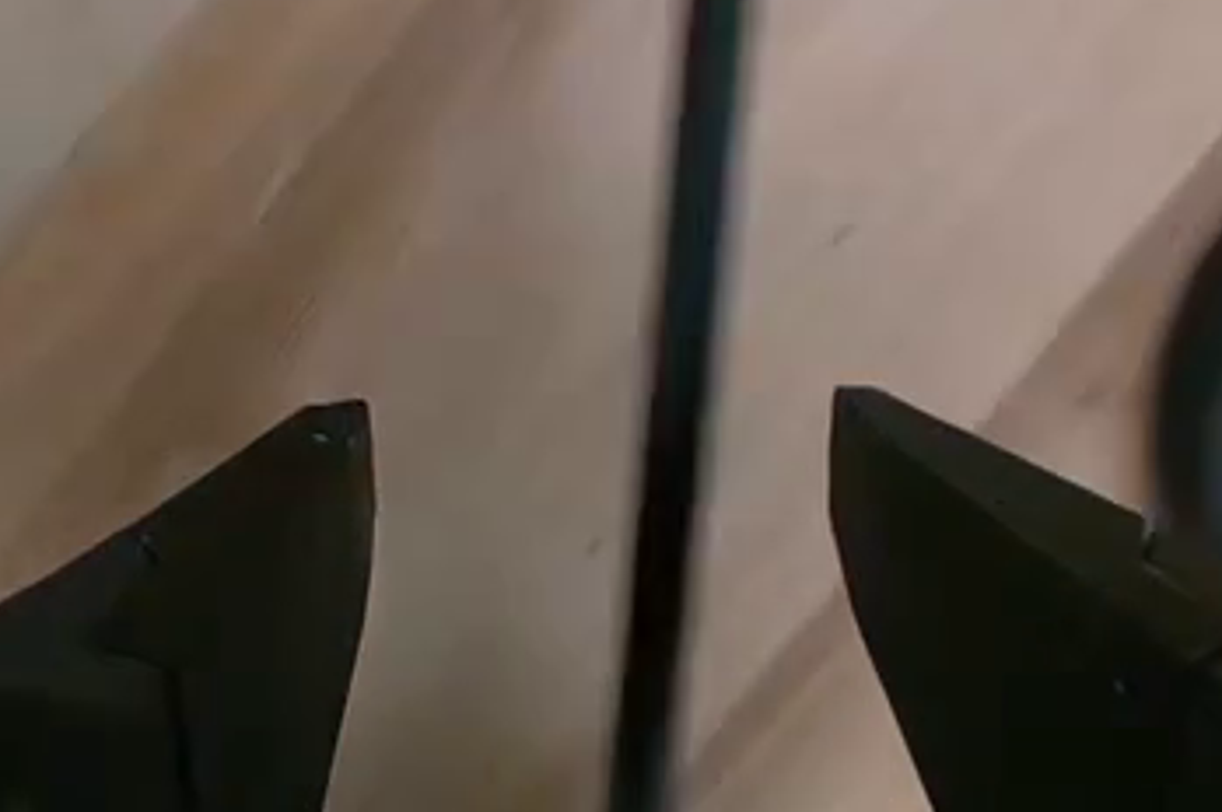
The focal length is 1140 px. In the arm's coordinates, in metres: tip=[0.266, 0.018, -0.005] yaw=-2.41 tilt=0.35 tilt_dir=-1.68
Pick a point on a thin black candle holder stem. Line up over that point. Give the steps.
Thin black candle holder stem: pixel (691, 309)
Where the gripper would land: (583, 424)
Error right in the image: about 0.011 m
Error up in the image: about 0.011 m
Image right, in the arm's axes = (cos(yaw), sin(yaw)) = (cos(-2.41), sin(-2.41)) = (-0.744, -0.668)
Image up, in the arm's axes = (-sin(yaw), cos(yaw)) = (0.668, -0.744)
Move = error right * image right + error up * image up = 0.011 * (-0.744, -0.668) + 0.011 * (0.668, -0.744) = (-0.001, -0.016) m
New position = tip + move = (0.266, 0.018) + (-0.001, -0.016) = (0.265, 0.002) m
Distance to move = sqrt((-0.001)^2 + (-0.016)^2) = 0.016 m
Lined up before the move (within 0.02 m)? 0.016 < 0.02, so yes
